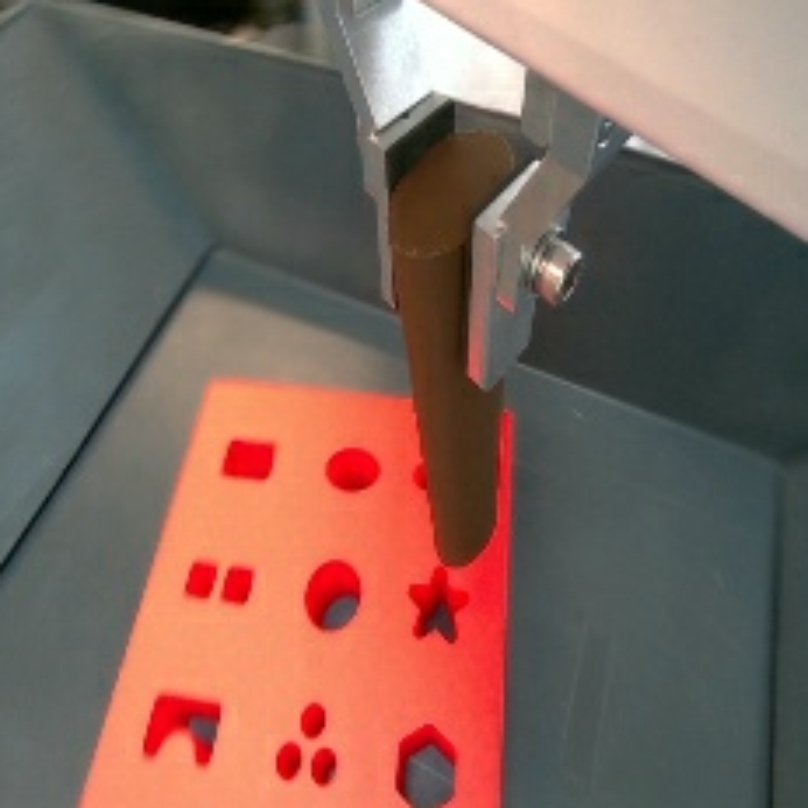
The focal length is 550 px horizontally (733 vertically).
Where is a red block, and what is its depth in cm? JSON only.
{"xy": [302, 662], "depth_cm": 32.6}
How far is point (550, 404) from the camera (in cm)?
45.8
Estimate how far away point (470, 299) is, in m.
0.125
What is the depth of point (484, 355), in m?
0.129
